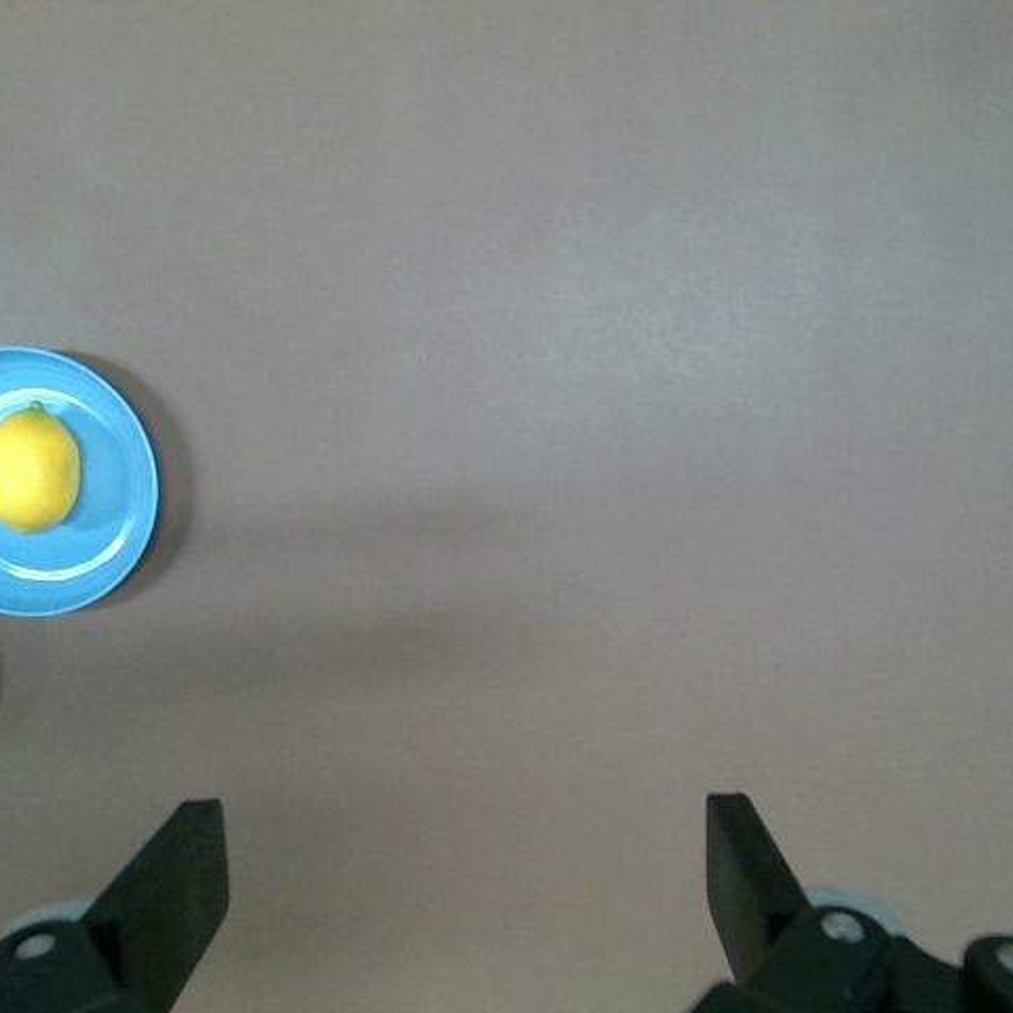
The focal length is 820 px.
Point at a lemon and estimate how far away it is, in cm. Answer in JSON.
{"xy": [28, 469], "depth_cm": 55.4}
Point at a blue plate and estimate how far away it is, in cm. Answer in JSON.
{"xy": [119, 530], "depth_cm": 61.3}
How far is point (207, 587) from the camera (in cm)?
63.0
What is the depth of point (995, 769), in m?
0.65
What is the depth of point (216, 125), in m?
0.58
